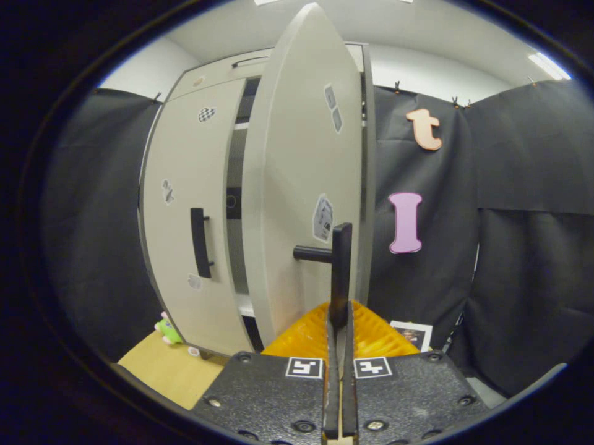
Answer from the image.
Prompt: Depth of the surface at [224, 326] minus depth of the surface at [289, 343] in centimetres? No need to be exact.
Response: It's 32 centimetres deeper.

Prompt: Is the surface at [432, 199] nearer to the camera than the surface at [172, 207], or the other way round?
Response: The surface at [172, 207] is closer.

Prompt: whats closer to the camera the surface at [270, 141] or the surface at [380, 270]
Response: The surface at [270, 141].

